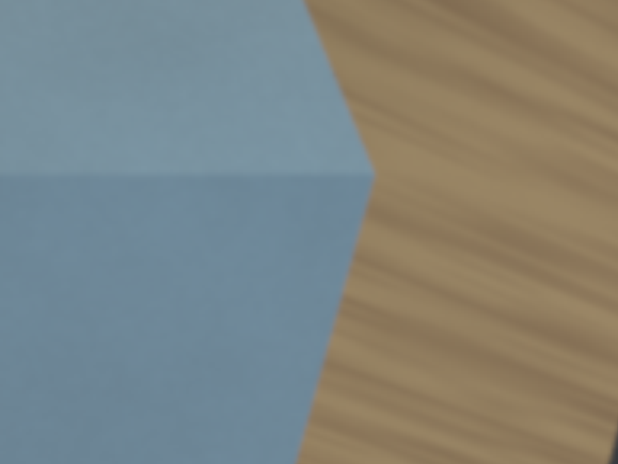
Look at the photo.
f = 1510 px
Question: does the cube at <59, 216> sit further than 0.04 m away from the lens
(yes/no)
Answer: Yes

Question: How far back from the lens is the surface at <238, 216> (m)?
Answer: It's roughly 0.099 m from the lens.

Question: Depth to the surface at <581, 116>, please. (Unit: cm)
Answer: The surface at <581, 116> sits about 15.1 cm away.

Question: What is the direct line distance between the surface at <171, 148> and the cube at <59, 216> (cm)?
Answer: Looks like 0.8 cm.

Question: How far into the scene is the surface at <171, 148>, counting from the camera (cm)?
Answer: Approximately 9.7 cm.

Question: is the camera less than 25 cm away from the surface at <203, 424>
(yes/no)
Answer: Yes

